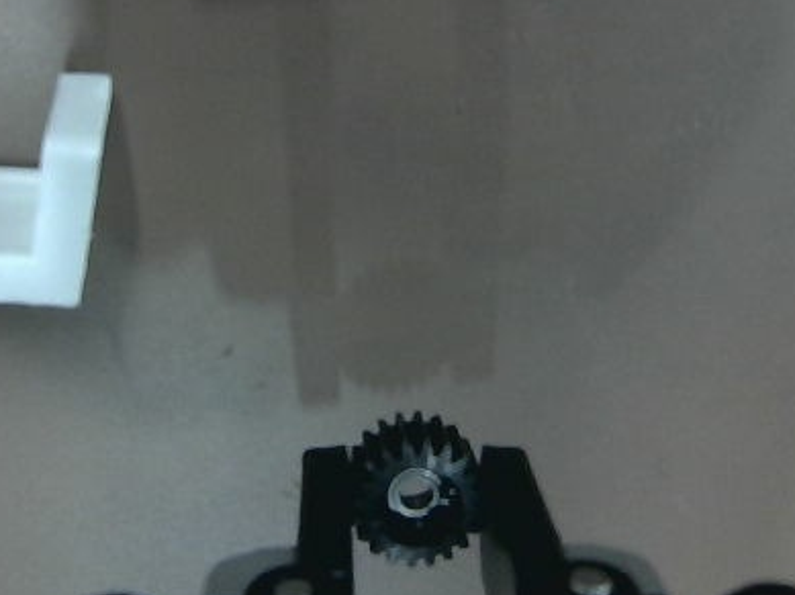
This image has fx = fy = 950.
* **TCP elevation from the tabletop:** 1.9 centimeters
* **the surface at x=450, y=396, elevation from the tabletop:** 0.0 centimeters
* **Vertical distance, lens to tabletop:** 14.3 centimeters
